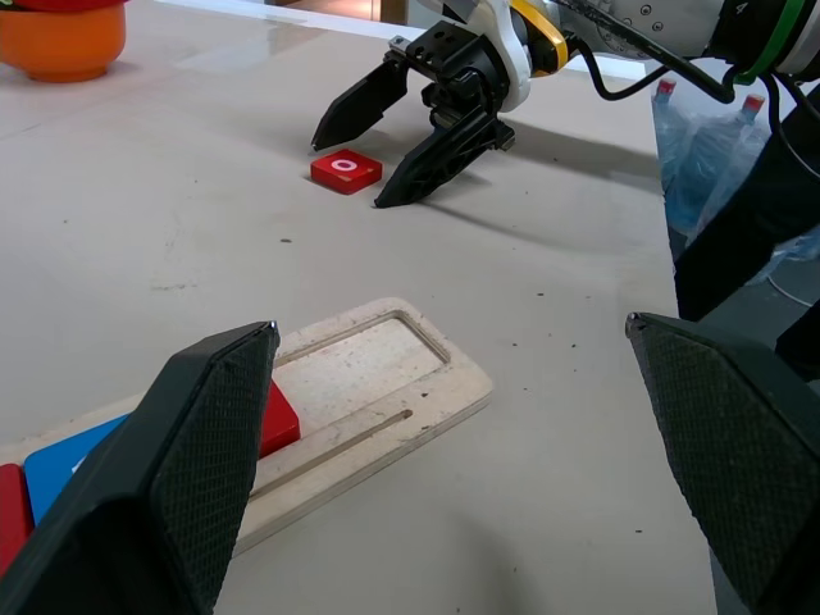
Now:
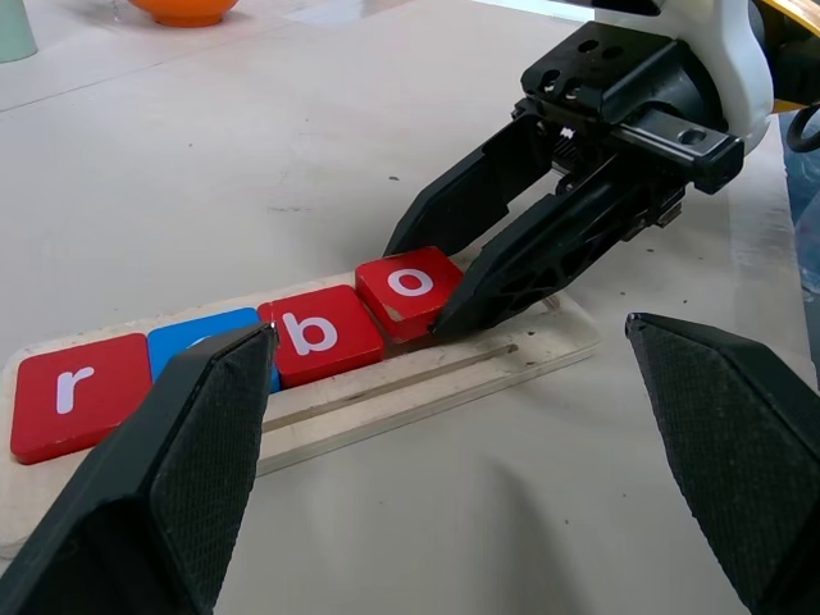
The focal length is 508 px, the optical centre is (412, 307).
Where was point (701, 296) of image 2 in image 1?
[588, 331]
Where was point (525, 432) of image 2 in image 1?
[420, 503]
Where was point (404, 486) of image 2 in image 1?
[296, 583]
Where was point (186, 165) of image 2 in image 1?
[63, 245]
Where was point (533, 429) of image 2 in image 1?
[427, 499]
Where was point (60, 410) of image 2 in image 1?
out of view
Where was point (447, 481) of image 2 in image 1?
[341, 570]
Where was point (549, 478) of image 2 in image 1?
[443, 551]
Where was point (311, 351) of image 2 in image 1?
hidden
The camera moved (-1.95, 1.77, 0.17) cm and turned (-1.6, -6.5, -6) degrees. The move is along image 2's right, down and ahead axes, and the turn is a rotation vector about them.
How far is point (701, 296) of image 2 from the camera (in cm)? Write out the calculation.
In image 1: (588, 331)
Lens distortion: small
Corrected for the turn = (588, 331) rotated by (1.6, 6.5, 6) degrees = (652, 340)
Parallax in x = 652 - 701 = -49 px
Pixels from centre = 652 - 412 = 240 px
Depth = (focal length * move right - pixels from centre * move ahead) / parallax = (508 * (-1.95) - 240 * 0.17) / (-49) = (-990.6 - 40.8) / (-49) = -1031.4 / (-49) = 21.0 cm
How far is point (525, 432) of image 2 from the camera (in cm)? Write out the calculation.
In image 1: (420, 503)
Lens distortion: small
Corrected for the turn = (420, 503) rotated by (1.6, 6.5, 6) degrees = (458, 491)
Parallax in x = 458 - 525 = -67 px
Pixels from centre = 458 - 412 = 46 px
Depth = (focal length * move right - pixels from centre * move ahead) / parallax = (508 * (-1.95) - 46 * 0.17) / (-67) = (-990.6 - 7.82) / (-67) = -998.42 / (-67) = 14.9 cm
